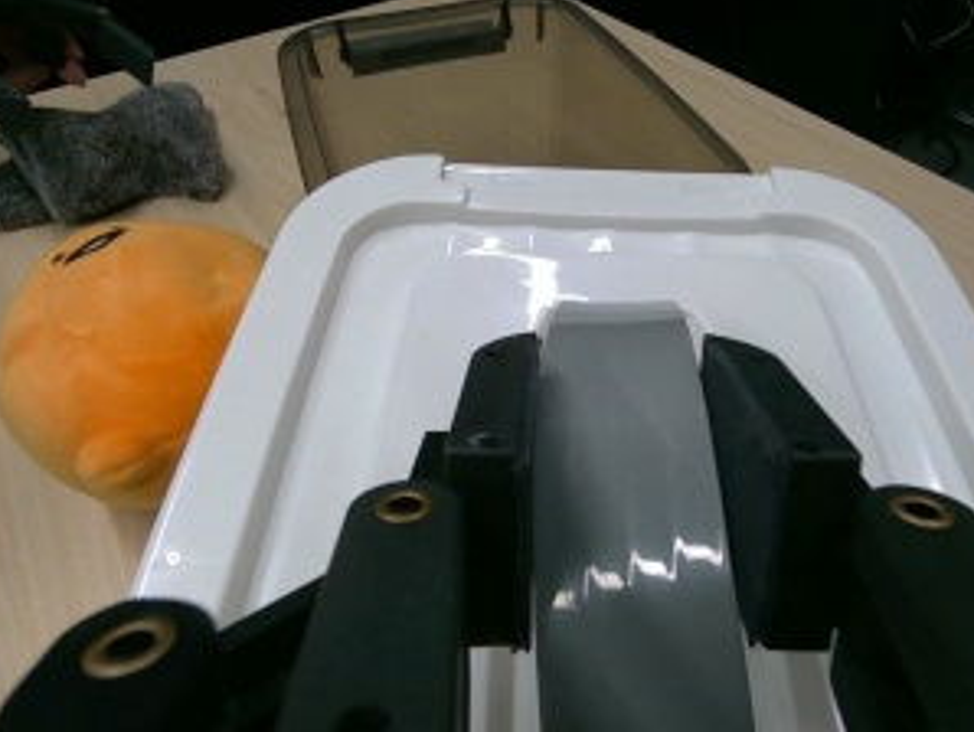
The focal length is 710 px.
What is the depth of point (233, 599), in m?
0.098
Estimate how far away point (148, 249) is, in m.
0.290
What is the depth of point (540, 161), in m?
0.460
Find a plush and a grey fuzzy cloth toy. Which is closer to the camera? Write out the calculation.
Plush: at (122, 312), depth ≈ 26.7 cm
Grey fuzzy cloth toy: at (109, 158), depth ≈ 46.5 cm
Comparison: 26.7 < 46.5
Answer: plush
